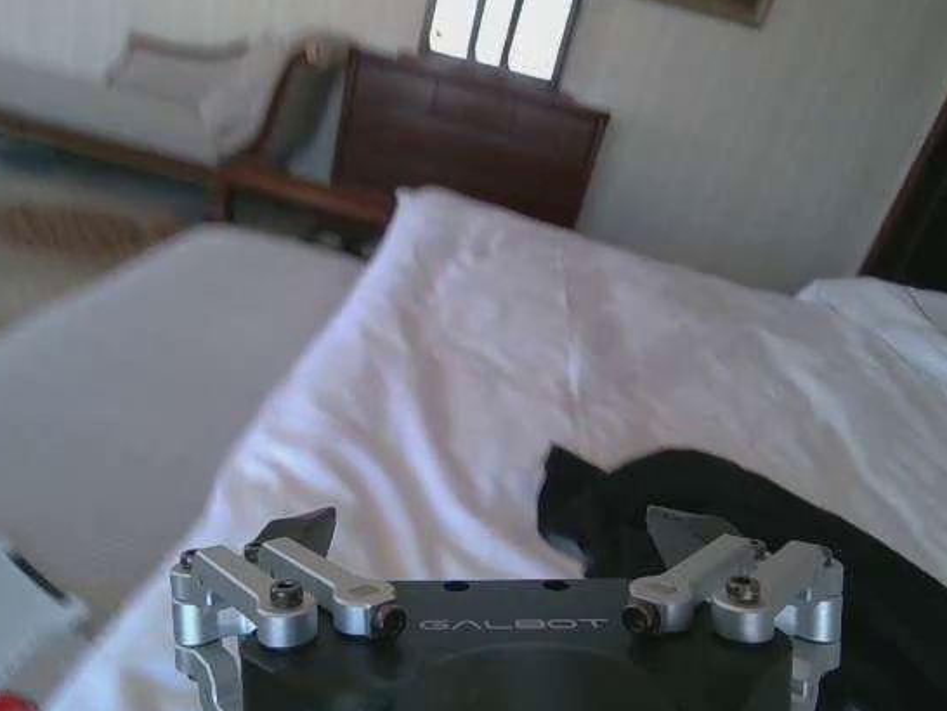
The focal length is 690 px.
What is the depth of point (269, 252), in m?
1.56
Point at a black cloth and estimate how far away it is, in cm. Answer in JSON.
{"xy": [901, 706], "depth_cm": 47.0}
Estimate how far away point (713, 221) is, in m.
3.55
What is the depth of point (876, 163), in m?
3.37
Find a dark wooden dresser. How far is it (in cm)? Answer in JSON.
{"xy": [424, 122], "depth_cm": 302.4}
